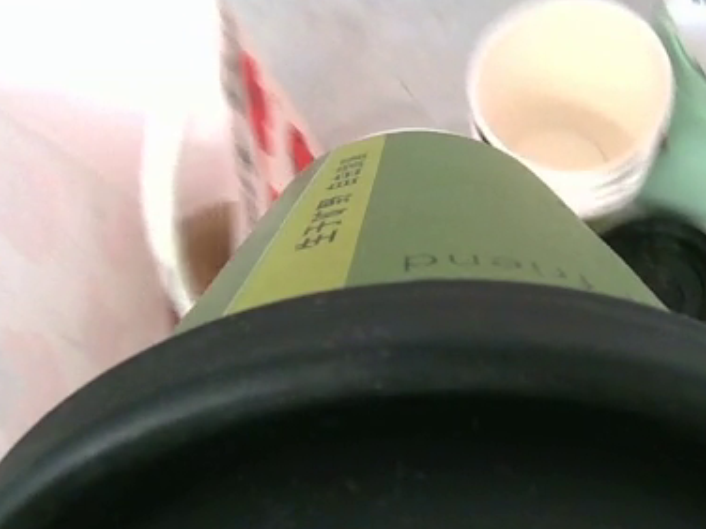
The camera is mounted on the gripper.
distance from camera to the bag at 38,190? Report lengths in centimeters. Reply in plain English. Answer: In camera coordinates, the bag at 38,190 has a depth of 34.0 centimeters.
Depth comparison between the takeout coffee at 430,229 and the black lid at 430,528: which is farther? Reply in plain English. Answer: Between the takeout coffee at 430,229 and the black lid at 430,528, the object deeper in the scene is the takeout coffee.
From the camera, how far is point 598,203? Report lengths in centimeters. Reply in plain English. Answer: The z-distance from the camera to point 598,203 is 33.9 centimeters.
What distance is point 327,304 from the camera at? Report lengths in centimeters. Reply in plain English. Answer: Point 327,304 appears at a camera distance of 5.2 centimeters.
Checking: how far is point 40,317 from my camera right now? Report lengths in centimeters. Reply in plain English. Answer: Seen from the camera, point 40,317 lies at a depth of 33.0 centimeters.
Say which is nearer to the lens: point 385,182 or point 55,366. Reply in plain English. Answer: The nearer to the camera, of point 385,182 and point 55,366, is point 385,182.
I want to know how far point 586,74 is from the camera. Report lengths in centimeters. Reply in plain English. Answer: Measured from the camera, point 586,74 is 36.2 centimeters away.
